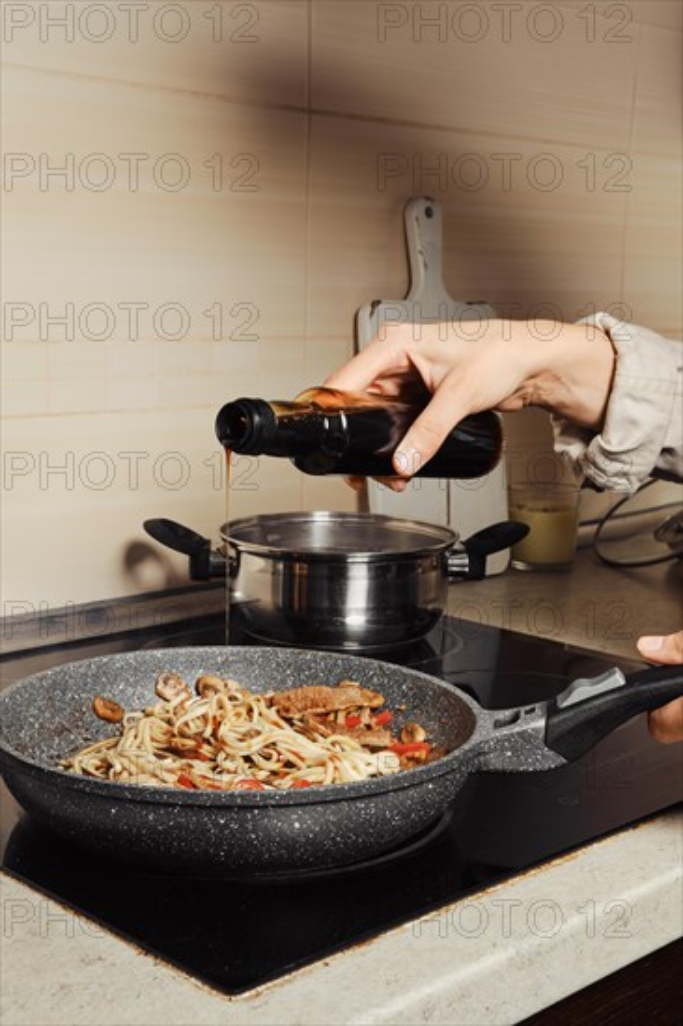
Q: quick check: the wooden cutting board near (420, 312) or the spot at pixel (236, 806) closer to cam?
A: spot at pixel (236, 806)
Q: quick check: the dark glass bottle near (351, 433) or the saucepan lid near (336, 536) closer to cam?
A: dark glass bottle
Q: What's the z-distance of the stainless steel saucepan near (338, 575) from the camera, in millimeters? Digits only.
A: 1606
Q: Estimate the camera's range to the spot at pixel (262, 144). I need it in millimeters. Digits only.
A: 1788
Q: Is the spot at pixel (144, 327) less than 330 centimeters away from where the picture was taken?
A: yes
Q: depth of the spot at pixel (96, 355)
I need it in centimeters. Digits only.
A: 168.5
